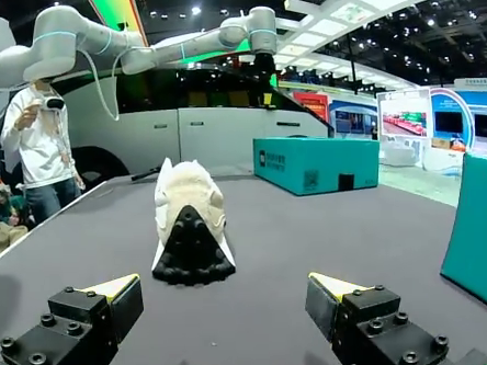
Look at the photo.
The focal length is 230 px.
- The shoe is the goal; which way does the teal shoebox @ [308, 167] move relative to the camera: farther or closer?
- closer
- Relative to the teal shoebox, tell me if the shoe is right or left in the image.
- left
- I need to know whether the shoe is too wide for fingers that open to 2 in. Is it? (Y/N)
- Y
